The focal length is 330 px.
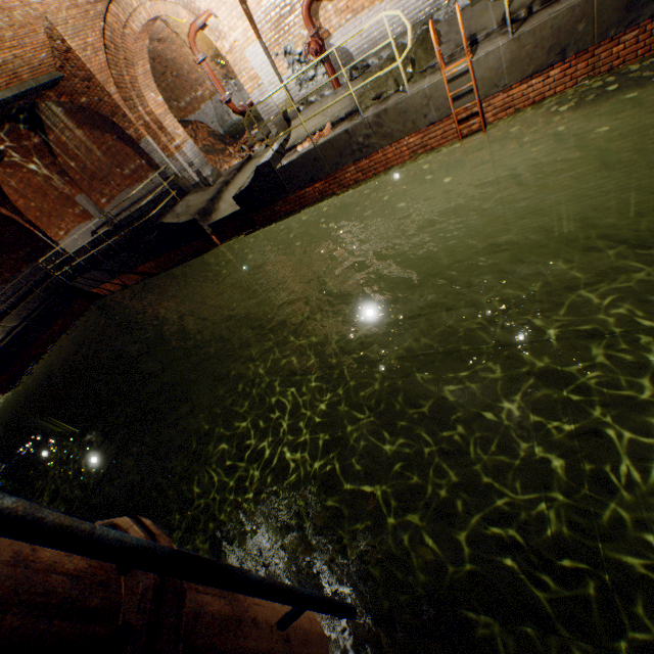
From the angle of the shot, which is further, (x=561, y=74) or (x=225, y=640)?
(x=561, y=74)

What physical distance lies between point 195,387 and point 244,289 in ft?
15.6

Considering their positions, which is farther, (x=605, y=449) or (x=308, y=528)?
(x=308, y=528)

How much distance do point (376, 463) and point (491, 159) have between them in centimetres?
700

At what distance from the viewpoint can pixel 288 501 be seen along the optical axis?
8.05 metres

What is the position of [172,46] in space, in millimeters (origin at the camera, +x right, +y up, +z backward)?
(-5944, 10770, -12555)

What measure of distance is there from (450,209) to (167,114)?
31.2 feet

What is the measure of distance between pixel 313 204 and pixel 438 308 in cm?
438

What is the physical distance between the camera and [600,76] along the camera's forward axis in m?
5.52

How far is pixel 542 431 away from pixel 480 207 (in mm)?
5033

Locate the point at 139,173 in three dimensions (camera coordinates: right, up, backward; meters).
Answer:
(-6.88, 5.64, -12.00)

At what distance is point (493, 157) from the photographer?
22.5ft

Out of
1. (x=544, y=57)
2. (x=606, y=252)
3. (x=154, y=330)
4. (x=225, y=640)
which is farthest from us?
(x=154, y=330)

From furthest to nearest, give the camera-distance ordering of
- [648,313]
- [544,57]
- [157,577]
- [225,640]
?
[648,313]
[544,57]
[225,640]
[157,577]

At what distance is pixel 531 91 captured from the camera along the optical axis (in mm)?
5891

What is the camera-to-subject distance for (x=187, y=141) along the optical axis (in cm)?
1113

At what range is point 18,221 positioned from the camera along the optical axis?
15344 millimetres

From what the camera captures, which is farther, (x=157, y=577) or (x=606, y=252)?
(x=606, y=252)

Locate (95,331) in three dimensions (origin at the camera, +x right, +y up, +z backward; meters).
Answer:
(-10.81, -0.21, -15.27)

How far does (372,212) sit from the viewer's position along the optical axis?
8.45m

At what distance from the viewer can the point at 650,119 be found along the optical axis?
19.0ft

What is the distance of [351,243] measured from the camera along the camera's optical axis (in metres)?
9.37

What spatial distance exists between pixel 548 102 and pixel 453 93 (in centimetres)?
172
